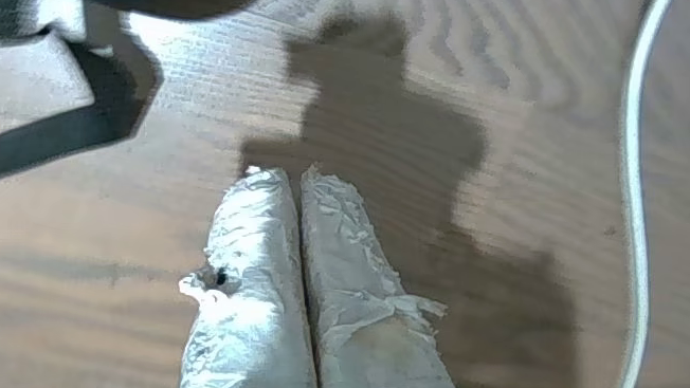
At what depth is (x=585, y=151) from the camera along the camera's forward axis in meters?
0.440

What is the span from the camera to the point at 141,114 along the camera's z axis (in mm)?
392

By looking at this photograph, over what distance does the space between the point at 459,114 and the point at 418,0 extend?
0.071m

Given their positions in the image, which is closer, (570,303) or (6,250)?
(6,250)

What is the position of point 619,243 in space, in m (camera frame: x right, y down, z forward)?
(0.171, 0.032, 0.463)

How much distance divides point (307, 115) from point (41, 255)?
188mm

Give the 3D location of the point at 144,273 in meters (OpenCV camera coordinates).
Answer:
(-0.128, 0.051, 0.422)

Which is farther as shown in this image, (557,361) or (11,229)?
(557,361)

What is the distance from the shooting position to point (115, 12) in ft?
1.225

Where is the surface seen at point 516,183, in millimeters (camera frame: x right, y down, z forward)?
(103, -6, 440)

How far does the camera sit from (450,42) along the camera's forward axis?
1.339 feet

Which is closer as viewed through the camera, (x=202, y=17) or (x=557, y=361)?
(x=202, y=17)

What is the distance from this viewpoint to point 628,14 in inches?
16.46

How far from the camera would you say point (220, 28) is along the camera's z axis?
0.386m

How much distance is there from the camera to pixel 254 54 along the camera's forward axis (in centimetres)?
39.3

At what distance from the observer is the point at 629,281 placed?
1.548ft

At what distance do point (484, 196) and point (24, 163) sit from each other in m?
0.281

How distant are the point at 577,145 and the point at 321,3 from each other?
0.176 m

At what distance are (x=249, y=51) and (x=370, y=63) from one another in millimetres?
70

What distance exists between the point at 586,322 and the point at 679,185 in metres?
0.103

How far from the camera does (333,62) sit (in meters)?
0.401
